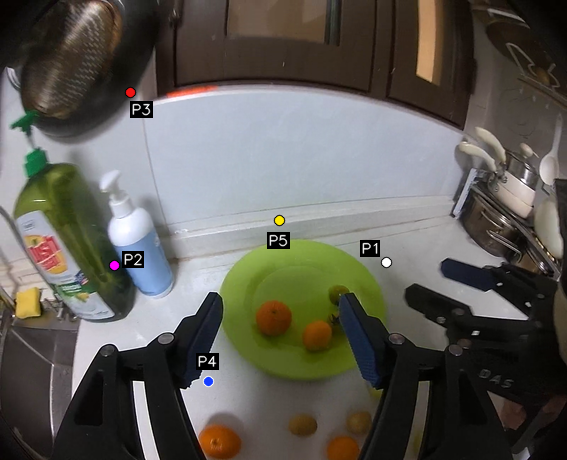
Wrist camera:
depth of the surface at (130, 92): 16cm
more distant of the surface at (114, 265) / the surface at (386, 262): the surface at (386, 262)
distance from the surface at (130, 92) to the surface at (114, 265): 22cm
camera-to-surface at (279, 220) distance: 36cm
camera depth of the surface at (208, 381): 20cm
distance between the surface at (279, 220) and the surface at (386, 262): 20cm
